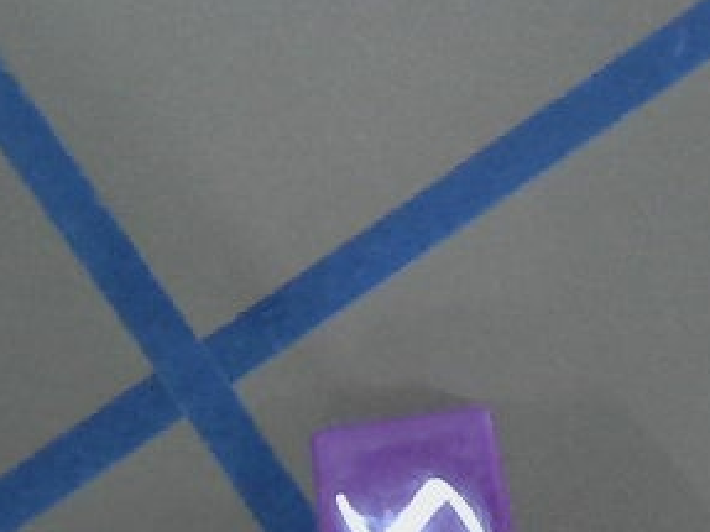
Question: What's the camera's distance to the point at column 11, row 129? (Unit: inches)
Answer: about 8.6 inches

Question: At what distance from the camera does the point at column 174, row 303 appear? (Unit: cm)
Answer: about 21.5 centimetres

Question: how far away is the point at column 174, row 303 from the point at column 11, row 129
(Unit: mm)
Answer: about 45 millimetres

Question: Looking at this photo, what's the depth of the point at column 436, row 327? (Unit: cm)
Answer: about 21.2 centimetres

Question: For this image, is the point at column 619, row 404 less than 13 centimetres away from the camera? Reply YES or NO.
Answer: NO

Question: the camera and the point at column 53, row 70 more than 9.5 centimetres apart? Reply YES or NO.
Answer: YES

